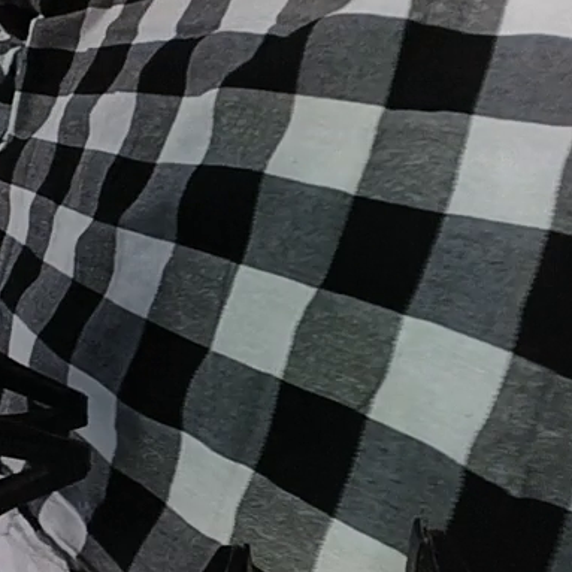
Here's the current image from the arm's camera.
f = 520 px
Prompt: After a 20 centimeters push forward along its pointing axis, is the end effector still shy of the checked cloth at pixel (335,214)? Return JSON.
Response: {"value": false}

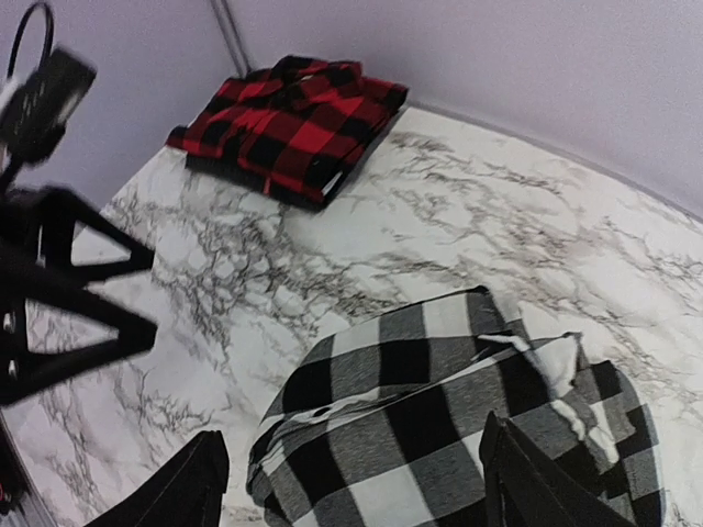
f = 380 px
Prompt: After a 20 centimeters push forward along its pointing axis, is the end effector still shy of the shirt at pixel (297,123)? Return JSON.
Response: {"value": true}

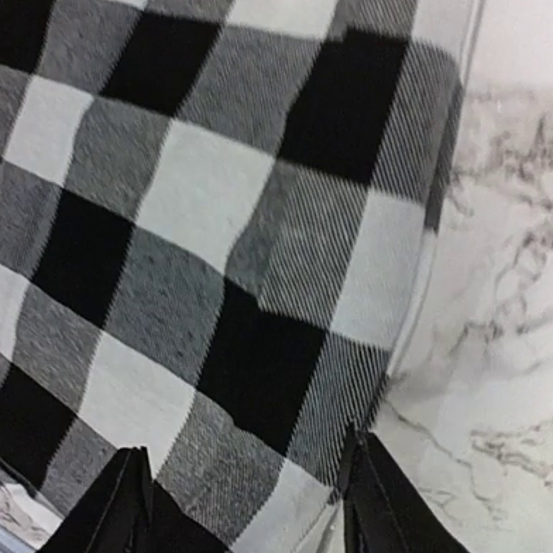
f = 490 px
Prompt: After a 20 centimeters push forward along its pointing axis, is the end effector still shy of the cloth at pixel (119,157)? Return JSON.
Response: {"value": false}

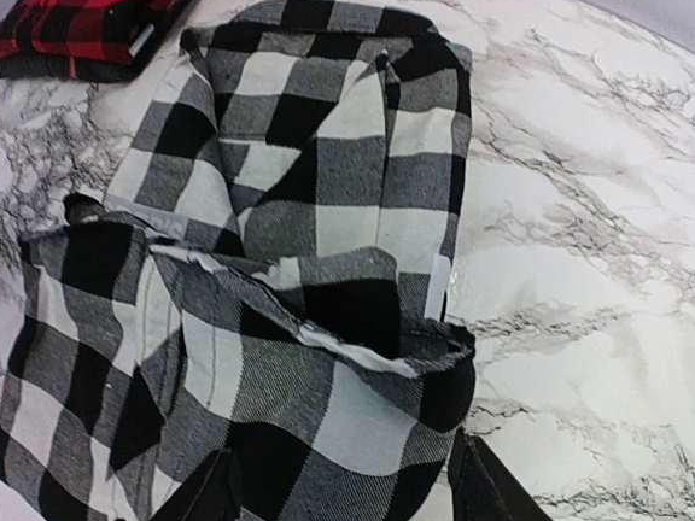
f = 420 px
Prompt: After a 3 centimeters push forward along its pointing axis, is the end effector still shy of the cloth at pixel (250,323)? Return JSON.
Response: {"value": true}

